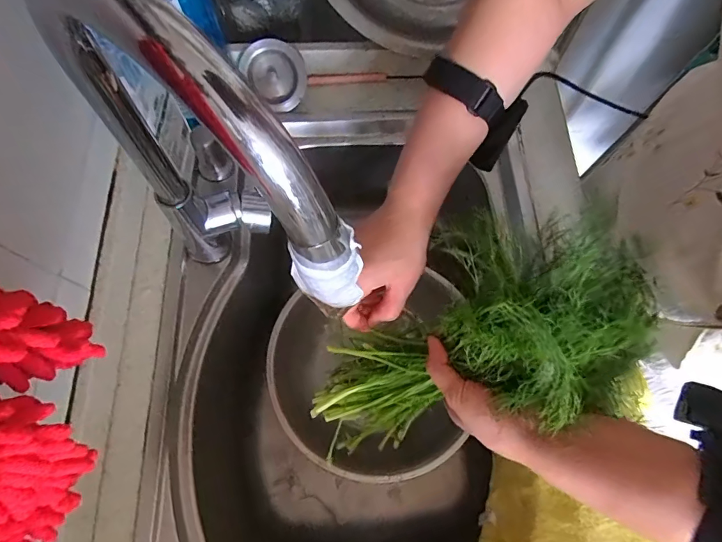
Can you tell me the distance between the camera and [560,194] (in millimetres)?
510

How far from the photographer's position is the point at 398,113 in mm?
549

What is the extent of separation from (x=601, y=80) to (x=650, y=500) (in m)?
0.988

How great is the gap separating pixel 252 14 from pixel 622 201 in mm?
510

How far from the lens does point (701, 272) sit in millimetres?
342

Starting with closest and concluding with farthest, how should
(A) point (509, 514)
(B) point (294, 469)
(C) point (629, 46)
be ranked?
(A) point (509, 514)
(B) point (294, 469)
(C) point (629, 46)

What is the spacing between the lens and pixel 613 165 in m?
0.497

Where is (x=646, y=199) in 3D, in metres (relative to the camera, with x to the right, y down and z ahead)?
(0.278, -0.070, 0.407)

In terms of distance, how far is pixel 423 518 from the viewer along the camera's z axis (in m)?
0.526

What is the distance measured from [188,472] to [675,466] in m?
0.412

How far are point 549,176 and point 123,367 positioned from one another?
1.748ft

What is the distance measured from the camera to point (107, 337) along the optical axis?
441 millimetres

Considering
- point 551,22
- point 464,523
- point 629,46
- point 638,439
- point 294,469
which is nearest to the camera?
point 638,439

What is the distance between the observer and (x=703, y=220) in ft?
1.110

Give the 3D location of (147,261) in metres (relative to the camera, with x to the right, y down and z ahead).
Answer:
(-0.243, -0.011, 0.476)

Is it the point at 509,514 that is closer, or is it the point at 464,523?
the point at 509,514

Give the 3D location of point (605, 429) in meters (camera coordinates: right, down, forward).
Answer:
(0.175, 0.114, 0.300)

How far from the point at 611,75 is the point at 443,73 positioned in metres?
0.829

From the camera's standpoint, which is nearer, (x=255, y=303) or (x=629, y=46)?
(x=255, y=303)

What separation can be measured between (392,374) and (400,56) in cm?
40.0

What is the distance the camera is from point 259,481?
1.811 ft

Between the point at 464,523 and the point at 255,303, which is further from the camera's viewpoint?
the point at 255,303

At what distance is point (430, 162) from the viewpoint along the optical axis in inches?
14.14
